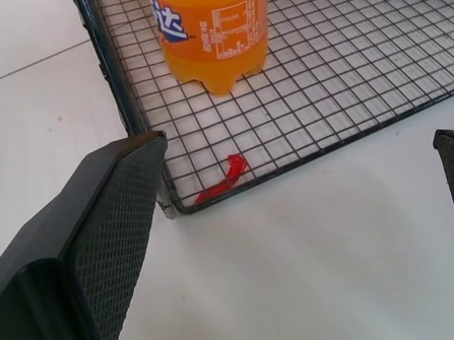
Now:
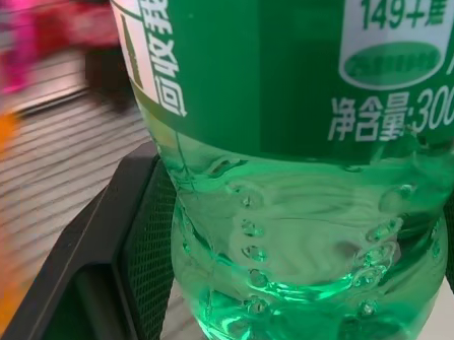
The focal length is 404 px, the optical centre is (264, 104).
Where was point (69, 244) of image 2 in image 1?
on the gripper
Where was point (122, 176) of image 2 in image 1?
on the gripper
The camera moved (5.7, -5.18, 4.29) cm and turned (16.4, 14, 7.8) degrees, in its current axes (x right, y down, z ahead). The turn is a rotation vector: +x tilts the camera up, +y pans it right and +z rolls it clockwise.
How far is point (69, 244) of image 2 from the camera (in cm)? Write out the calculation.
In image 1: it moves with the camera, so can't triangulate
Depth by eye ≈ 6.2 cm
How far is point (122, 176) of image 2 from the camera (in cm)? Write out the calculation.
In image 1: it moves with the camera, so can't triangulate
Depth by eye ≈ 7.3 cm
